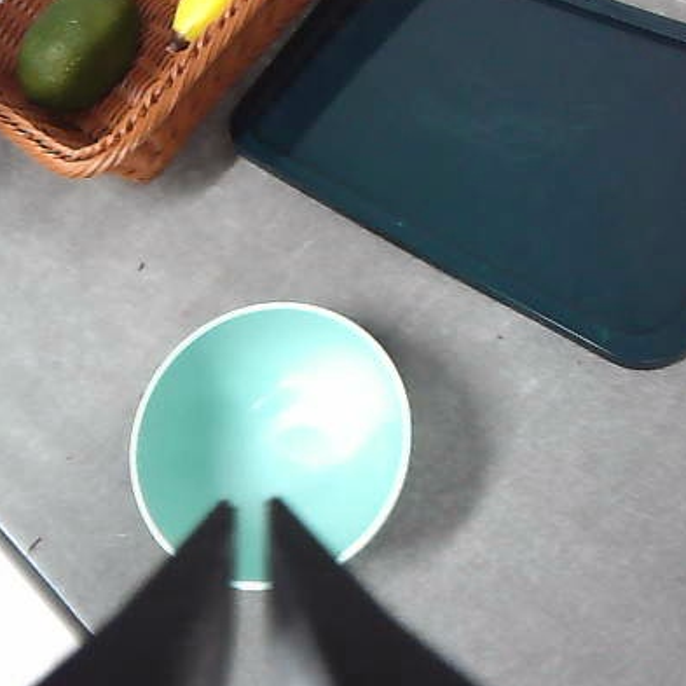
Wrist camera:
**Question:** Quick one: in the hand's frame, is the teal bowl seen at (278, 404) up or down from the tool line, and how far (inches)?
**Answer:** down 3.8 in

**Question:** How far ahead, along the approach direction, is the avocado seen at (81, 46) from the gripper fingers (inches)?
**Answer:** 15.5 in

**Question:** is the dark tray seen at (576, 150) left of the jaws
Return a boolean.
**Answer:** false

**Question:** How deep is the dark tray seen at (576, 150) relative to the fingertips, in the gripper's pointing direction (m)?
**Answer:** 0.278 m

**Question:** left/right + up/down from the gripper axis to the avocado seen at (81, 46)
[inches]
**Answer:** left 3.9 in, up 2.5 in

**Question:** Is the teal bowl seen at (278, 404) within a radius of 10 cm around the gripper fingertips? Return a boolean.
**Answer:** false

